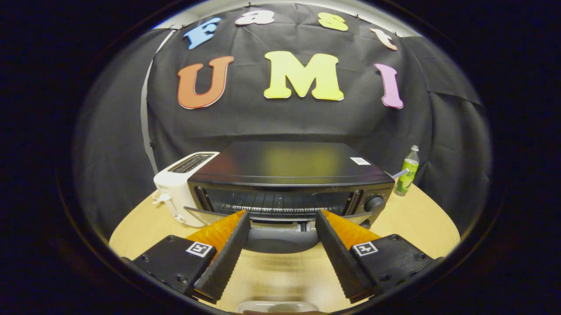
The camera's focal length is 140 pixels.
Find the distance between point (x=211, y=134) and the camera. Report lengths in cm. Return JSON.
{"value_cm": 54.7}
How long would a straight line from point (x=378, y=82) to point (x=211, y=134) be? Report lengths in cm. Return JSON.
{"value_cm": 85.4}
Relative to the camera, is point (x=285, y=120) farther off than point (x=257, y=159)? Return JSON.
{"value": true}
Give the depth of point (x=306, y=180) relative to the camera. Report lengths in cm. Return JSON.
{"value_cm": 18.9}
Range to point (x=278, y=106)? Report lengths in cm. Return JSON.
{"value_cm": 52.9}
Measure how far point (x=278, y=106) and point (x=285, y=120) are from each other. Report lengths in cm. Return JSON.
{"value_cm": 7.3}
Camera distance of point (x=285, y=64)? Report lengths in cm. Return JSON.
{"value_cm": 47.4}
